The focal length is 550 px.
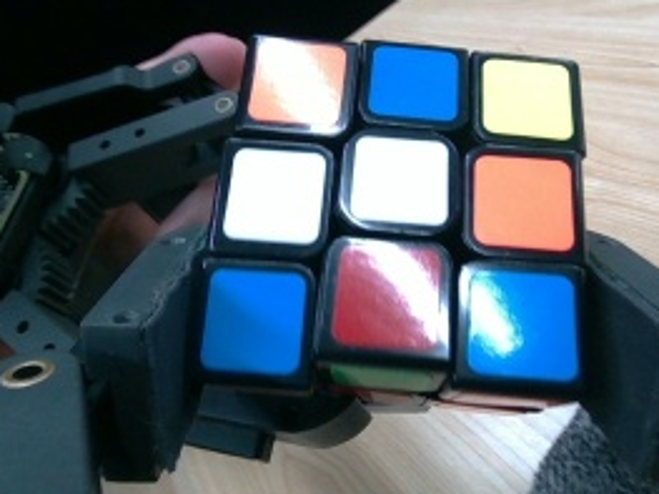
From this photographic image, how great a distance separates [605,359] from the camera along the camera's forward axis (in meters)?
0.08

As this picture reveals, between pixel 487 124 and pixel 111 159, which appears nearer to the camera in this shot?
pixel 487 124

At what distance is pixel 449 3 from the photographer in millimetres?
483

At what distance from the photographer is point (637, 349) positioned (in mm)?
72

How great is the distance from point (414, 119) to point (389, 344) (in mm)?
36

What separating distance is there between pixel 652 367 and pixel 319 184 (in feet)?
0.17

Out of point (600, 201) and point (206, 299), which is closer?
point (206, 299)

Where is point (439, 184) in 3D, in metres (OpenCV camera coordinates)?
(0.017, -0.010, 0.084)

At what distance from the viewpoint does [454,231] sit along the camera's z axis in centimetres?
8.3

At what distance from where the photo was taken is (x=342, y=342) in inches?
3.05

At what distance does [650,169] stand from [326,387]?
0.23m

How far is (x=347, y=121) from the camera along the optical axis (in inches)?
3.42

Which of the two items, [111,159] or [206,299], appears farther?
[111,159]

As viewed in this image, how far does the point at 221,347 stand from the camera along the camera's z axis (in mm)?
78

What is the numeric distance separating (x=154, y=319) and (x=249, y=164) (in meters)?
0.03

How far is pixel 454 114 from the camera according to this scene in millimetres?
87

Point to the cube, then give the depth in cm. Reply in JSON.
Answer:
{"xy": [402, 229], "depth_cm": 8.2}

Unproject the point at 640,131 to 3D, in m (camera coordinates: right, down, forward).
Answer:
(0.155, -0.058, 0.267)
